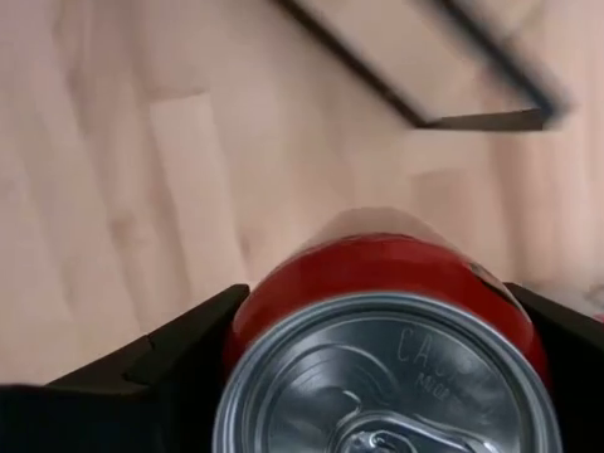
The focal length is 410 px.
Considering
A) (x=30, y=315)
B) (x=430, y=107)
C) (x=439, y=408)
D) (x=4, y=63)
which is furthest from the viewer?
(x=30, y=315)

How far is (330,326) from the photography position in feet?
0.233

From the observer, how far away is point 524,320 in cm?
7.6

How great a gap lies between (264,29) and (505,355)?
28.5cm

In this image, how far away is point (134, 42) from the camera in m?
0.294

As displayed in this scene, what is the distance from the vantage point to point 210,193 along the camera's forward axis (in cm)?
31.5

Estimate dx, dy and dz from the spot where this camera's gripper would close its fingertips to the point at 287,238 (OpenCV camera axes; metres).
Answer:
(-0.031, -0.010, 0.215)

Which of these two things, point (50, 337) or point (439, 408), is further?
point (50, 337)

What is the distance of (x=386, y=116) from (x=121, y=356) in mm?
276

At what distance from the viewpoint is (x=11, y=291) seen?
0.324 metres

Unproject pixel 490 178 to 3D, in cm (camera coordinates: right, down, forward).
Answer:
(15.1, -3.9, 31.6)

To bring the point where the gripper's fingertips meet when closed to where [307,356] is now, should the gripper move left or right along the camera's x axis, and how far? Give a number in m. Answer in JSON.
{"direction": "left", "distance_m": 0.019}

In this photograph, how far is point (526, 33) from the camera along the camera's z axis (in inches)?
11.66

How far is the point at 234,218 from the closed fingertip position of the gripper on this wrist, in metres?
0.224

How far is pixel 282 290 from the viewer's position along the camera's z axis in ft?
0.263

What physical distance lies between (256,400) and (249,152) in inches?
9.98

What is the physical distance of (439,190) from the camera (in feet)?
1.043

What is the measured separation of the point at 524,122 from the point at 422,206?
10.4 centimetres

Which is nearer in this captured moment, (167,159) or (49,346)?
(167,159)

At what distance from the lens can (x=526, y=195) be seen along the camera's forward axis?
12.60 inches

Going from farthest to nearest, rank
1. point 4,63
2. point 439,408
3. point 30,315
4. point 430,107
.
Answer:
1. point 30,315
2. point 4,63
3. point 430,107
4. point 439,408

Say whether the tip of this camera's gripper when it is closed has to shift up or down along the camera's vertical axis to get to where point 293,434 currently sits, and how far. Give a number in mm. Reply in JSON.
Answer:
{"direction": "down", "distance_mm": 18}

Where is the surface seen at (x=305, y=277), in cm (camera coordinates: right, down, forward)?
(0.1, 1.0, 8.0)

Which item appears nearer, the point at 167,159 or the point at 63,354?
the point at 167,159

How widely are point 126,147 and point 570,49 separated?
34.4cm

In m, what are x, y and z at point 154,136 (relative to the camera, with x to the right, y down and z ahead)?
(-0.106, -0.065, 0.306)
